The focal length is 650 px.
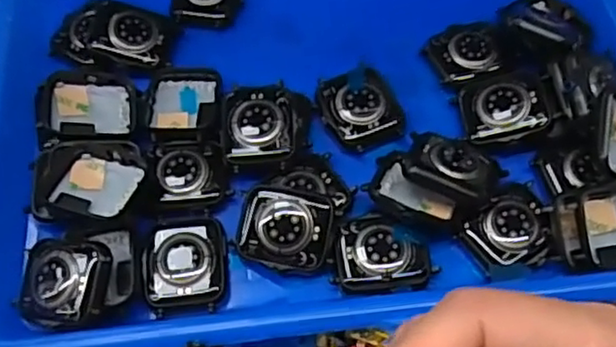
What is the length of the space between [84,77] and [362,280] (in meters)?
0.167

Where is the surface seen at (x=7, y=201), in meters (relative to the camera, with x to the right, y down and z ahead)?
(-0.137, 0.013, 0.297)

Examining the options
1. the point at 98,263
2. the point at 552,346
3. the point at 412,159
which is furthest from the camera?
the point at 412,159

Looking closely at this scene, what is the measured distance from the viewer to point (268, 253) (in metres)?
0.287

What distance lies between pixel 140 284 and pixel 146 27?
139 millimetres

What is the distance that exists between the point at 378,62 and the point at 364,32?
2.5 cm

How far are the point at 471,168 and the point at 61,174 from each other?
0.186 meters

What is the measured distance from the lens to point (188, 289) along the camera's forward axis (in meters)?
0.281

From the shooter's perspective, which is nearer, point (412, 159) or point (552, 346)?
point (552, 346)

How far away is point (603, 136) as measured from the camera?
0.948 ft

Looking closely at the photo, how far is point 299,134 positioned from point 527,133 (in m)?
0.109

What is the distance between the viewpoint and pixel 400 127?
324 mm

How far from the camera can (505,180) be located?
1.017 ft

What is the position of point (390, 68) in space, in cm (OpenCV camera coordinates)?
(4.4, -5.6, 34.8)

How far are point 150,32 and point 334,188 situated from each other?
130 millimetres

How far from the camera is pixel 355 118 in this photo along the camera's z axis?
0.321 meters

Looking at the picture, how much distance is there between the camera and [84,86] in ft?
1.064

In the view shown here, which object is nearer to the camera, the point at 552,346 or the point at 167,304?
the point at 552,346

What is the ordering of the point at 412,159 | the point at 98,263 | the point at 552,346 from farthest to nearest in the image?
the point at 412,159
the point at 98,263
the point at 552,346

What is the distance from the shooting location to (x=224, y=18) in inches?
14.05

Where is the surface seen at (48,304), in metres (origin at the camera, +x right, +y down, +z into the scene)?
(-0.108, 0.054, 0.272)

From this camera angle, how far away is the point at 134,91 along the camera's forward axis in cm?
32.6
